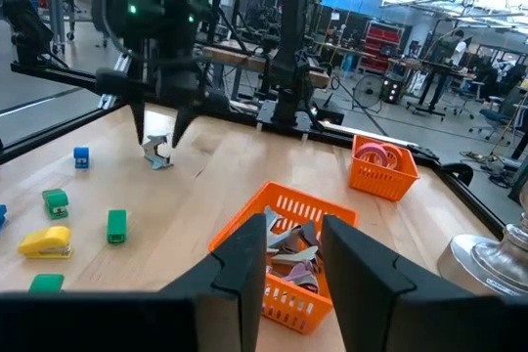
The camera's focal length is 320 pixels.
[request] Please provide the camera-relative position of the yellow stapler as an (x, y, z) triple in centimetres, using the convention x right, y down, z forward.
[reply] -19.2, 6.0, 27.0
